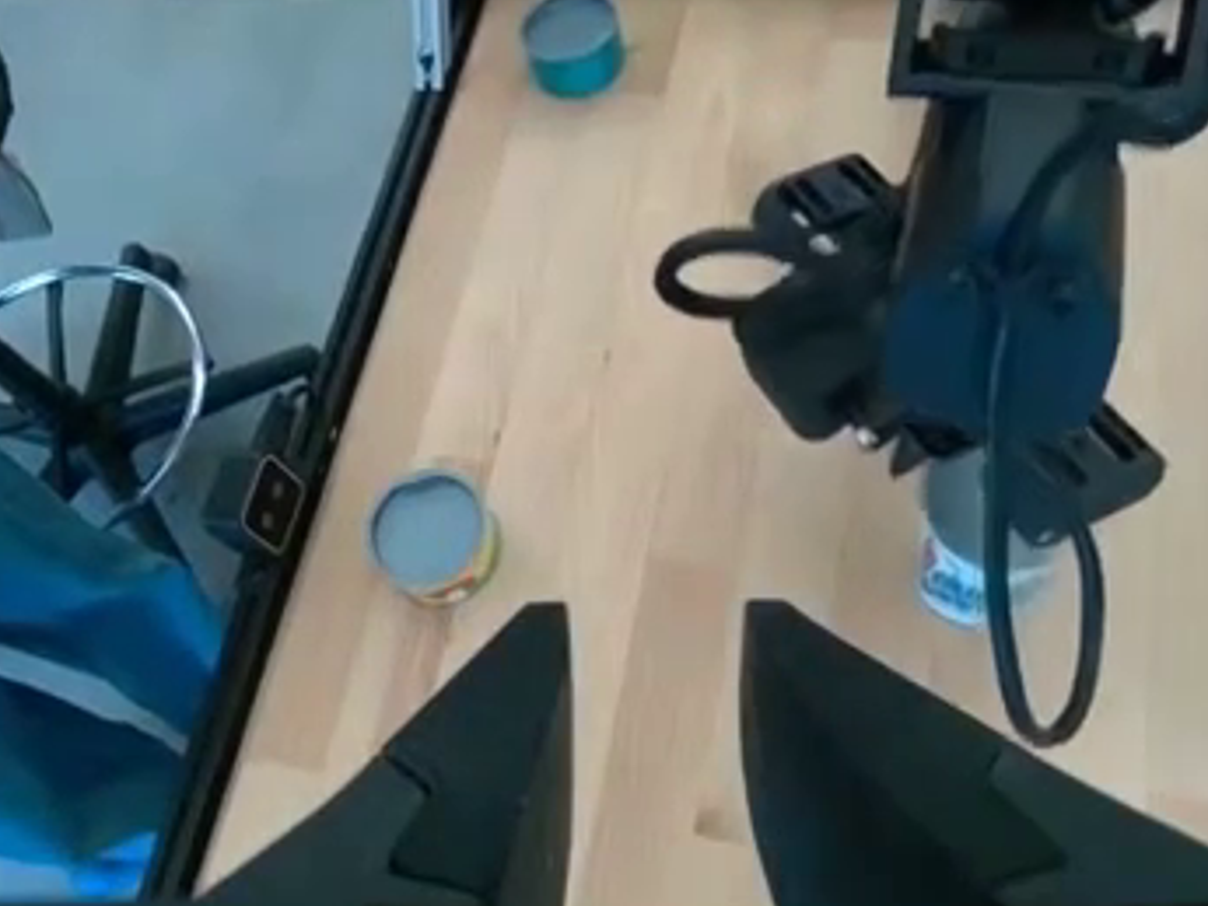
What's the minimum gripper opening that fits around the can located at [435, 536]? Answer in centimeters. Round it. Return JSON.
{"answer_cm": 7}

